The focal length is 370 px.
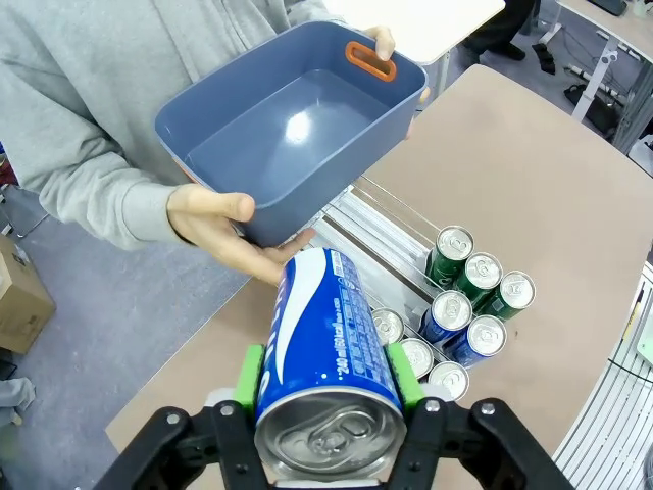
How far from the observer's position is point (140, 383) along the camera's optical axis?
142.7 centimetres

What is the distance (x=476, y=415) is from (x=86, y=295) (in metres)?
2.035

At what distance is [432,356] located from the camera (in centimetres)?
42.7

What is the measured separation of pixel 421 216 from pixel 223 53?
1.401 feet

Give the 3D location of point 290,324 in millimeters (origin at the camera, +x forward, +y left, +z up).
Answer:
(135, 14, -28)

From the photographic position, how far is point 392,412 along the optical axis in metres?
0.100

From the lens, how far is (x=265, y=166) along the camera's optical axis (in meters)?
0.430

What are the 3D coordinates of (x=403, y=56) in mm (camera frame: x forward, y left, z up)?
(395, -91, 230)

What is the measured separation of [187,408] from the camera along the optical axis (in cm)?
54.2

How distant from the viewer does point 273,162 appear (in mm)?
431

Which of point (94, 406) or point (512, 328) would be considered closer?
point (512, 328)

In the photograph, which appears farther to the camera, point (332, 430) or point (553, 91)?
point (553, 91)

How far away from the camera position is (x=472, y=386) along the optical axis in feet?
1.704

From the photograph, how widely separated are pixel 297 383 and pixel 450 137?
0.729 meters

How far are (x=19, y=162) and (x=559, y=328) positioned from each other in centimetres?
84.4

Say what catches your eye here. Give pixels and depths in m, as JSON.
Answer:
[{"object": "blue-and-white can", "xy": [330, 352], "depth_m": 0.113}]

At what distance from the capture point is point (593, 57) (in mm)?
2165

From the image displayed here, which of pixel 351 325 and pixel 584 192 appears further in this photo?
pixel 584 192
